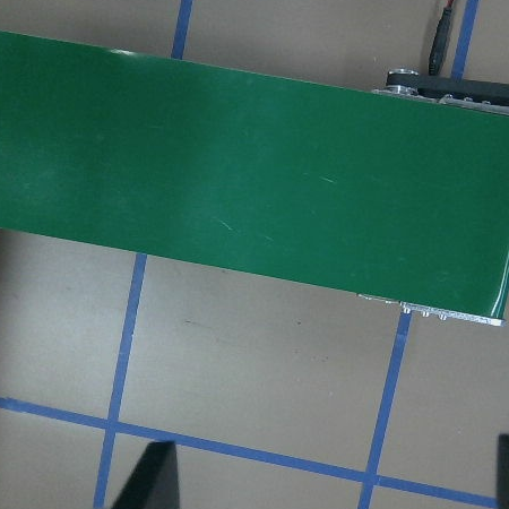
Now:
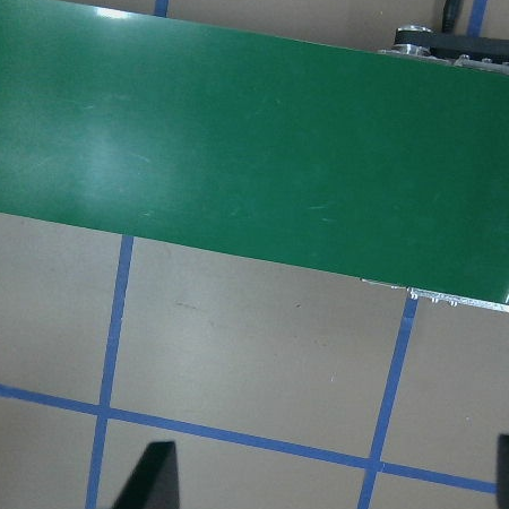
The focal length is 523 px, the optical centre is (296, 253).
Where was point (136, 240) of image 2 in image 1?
[148, 260]
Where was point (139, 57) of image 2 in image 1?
[159, 94]
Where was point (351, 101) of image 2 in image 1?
[348, 134]
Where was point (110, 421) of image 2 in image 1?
[118, 435]
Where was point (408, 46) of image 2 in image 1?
[399, 87]
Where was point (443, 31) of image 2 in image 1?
[430, 74]
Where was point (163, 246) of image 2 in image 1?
[173, 266]
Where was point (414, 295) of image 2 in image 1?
[406, 309]
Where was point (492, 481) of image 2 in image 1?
[485, 490]
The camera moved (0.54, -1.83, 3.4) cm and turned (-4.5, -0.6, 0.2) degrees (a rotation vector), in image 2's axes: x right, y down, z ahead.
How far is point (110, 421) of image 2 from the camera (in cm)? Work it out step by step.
In image 1: (118, 435)
Lens distortion: small
Corrected for the turn = (118, 435) rotated by (4.5, 0.6, -0.2) degrees = (129, 390)
Shift in y = 390 - 421 = -31 px
Pixels from centre = 390 - 253 = 137 px
Depth = (focal length * move down - pixels from centre * move ahead) / shift = (523 * (-1.83) - 137 * 3.4) / (-31) = (-957.09 - 465.8) / (-31) = -1422.89 / (-31) = 45.9 cm
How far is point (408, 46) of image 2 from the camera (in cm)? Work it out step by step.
In image 1: (399, 87)
Lens distortion: small
Corrected for the turn = (399, 87) rotated by (4.5, 0.6, -0.2) degrees = (407, 40)
Shift in y = 40 - 46 = -6 px, too small to triangulate
Depth by eye ~ 36.3 cm
